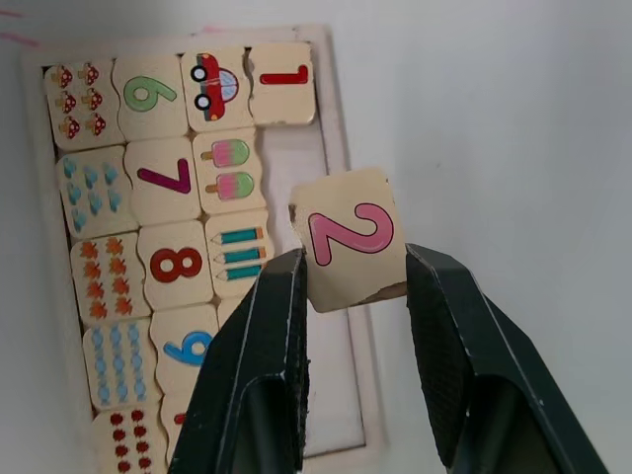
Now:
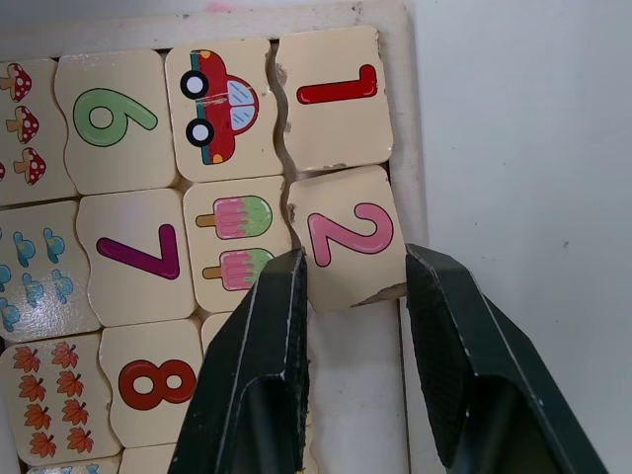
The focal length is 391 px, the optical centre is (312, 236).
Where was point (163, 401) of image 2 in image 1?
[180, 276]
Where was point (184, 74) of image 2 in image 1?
[192, 67]
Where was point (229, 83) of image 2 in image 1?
[220, 72]
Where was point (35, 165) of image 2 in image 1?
[98, 123]
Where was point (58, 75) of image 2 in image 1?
[115, 69]
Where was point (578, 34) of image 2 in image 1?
[428, 43]
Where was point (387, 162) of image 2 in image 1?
[317, 123]
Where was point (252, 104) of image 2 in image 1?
[234, 84]
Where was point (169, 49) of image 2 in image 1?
[183, 54]
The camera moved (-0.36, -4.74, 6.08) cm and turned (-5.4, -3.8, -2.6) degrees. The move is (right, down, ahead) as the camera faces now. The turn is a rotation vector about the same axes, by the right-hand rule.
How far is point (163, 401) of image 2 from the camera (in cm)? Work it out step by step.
In image 1: (180, 276)
Lens distortion: small
With the camera's turn undone = (180, 276) rotated by (5.4, 3.8, 2.6) degrees = (208, 233)
Disparity in y = 233 − 401 = -168 px
Pixels from centre = 233 − 236 = -3 px
Depth = (focal length × move down − pixels from centre × move ahead) ÷ disparity = (391 × (-4.74) − (-3) × 6.08) ÷ (-168) = (-1853.34 − (-18.24)) ÷ (-168) = -1835.1 ÷ (-168) = 10.9 cm
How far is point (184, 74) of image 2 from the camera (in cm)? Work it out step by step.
In image 1: (192, 67)
Lens distortion: small
With the camera's turn undone = (192, 67) rotated by (5.4, 3.8, 2.6) degrees = (224, 20)
Disparity in y = 20 − 74 = -54 px
Pixels from centre = 20 − 236 = -216 px
Depth = (focal length × move down − pixels from centre × move ahead) ÷ disparity = (391 × (-4.74) − (-216) × 6.08) ÷ (-54) = (-1853.34 − (-1313.28)) ÷ (-54) = -540.06 ÷ (-54) = 10.0 cm
